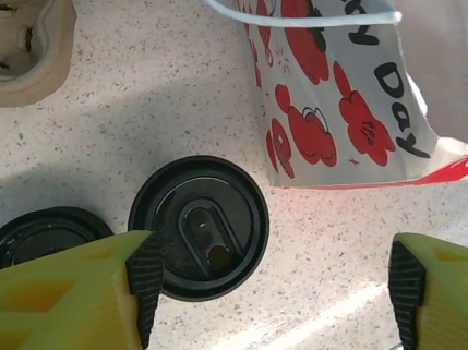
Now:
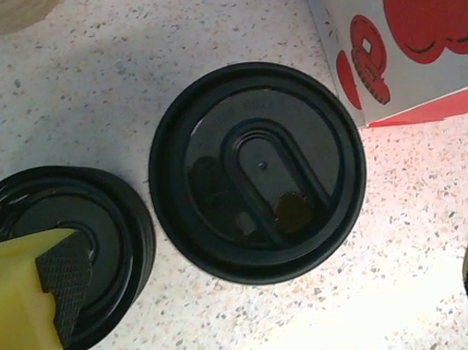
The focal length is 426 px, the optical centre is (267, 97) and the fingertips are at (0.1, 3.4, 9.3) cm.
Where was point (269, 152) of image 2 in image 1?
[208, 218]
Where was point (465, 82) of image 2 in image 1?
[330, 181]
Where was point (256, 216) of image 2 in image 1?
[195, 258]
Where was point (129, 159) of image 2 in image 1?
[103, 200]
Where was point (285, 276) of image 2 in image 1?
[213, 296]
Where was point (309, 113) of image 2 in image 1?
[235, 196]
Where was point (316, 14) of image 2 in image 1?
[256, 98]
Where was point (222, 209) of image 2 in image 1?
[174, 253]
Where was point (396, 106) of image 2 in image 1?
[298, 181]
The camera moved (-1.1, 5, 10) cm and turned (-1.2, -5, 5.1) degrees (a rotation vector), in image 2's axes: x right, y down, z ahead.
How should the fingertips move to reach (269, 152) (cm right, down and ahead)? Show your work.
Same point in image 1: (208, 218)
Lens distortion: small
With the camera's turn undone = (208, 218) rotated by (1.2, 5, -5.1) degrees = (256, 211)
Disparity in y = 211 − 152 = 59 px
Pixels from centre = 211 − 97 = 114 px
Depth = (focal length × move down − pixels from centre × move ahead) / disparity = (426 × 5 − 114 × 10) / 59 = (2130 − 1140) / 59 = 990 / 59 = 16.8 cm
Right of the camera = (x − centre x) × depth / focal length = (269 − 267) × 16.8 / 426 = 0.1 cm
Down from the camera = (y − centre y) × depth / focal length = (152 − 97) × 16.8 / 426 = 2.2 cm
From the fingertips = (right, down, depth) − fingertips = (0.1, 2.2, 16.8) − (0.1, 3.4, 9.3) = (0.0, -1.2, 7.5) cm
Between the fingers? no
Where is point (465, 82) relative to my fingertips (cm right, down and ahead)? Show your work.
Same point in image 1: (330, 181)
Lens distortion: small
With the camera's turn undone = (330, 181) rotated by (1.2, 5, -5.1) degrees = (375, 166)
Disparity in x = 375 − 465 = -90 px
Pixels from centre = 375 − 267 = 108 px
Depth = (focal length × move right − pixels from centre × move ahead) / disparity = (426 × (-1.1) − 108 × 10) / (-90) = (-468.6 − 1080) / (-90) = -1548.6 / (-90) = 17.2 cm
Right of the camera = (x − centre x) × depth / focal length = (465 − 267) × 17.2 / 426 = 8.0 cm
Down from the camera = (y − centre y) × depth / focal length = (82 − 97) × 17.2 / 426 = -0.6 cm
From the fingertips = (right, down, depth) − fingertips = (8.0, -0.6, 17.2) − (0.1, 3.4, 9.3) = (7.9, -4.0, 7.9) cm
Between the fingers? no
